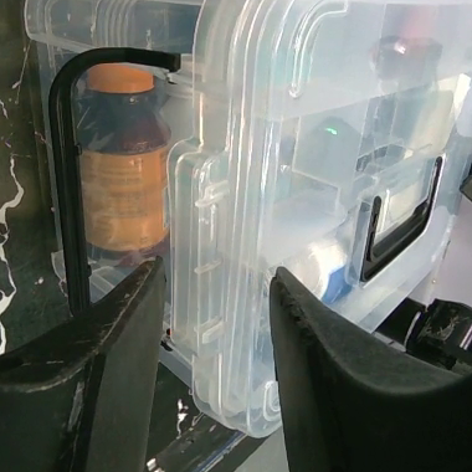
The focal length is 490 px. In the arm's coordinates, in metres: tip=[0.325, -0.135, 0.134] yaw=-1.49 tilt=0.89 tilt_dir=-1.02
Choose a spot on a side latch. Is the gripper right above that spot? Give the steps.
Side latch: pixel (222, 246)
Spot straight below the gripper: (213, 272)
Error right in the image ≈ -0.001 m
Error up in the image ≈ 0.012 m
Image right, in the arm's axes = (cos(yaw), sin(yaw)) = (cos(-1.49), sin(-1.49)) = (0.081, -0.997)
Image up, in the arm's axes = (-sin(yaw), cos(yaw)) = (0.997, 0.081)
Move = error right × image right + error up × image up = -0.001 × (0.081, -0.997) + 0.012 × (0.997, 0.081) = (0.012, 0.002) m
New position = tip + move = (0.325, -0.135) + (0.012, 0.002) = (0.337, -0.133) m
Distance to move = √(0.012² + 0.002²) = 0.012 m
Lined up (within 0.02 m)? 0.012 < 0.02, so yes
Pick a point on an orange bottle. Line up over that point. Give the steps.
Orange bottle: pixel (123, 175)
Spot straight below the gripper: (213, 272)
Error right in the image ≈ 0.023 m, ignoring height (the point only appears left of the landing spot because of the viewpoint)
Error up in the image ≈ 0.000 m
Image right, in the arm's axes = (cos(yaw), sin(yaw)) = (cos(-1.49), sin(-1.49)) = (0.081, -0.997)
Image up, in the arm's axes = (-sin(yaw), cos(yaw)) = (0.997, 0.081)
Move = error right × image right + error up × image up = 0.023 × (0.081, -0.997) + 0.000 × (0.997, 0.081) = (0.002, -0.023) m
New position = tip + move = (0.325, -0.135) + (0.002, -0.023) = (0.327, -0.158) m
Distance to move = √(0.002² + (-0.023)²) = 0.023 m
Lined up before moving (within 0.02 m)? 0.023 ≥ 0.02, so no
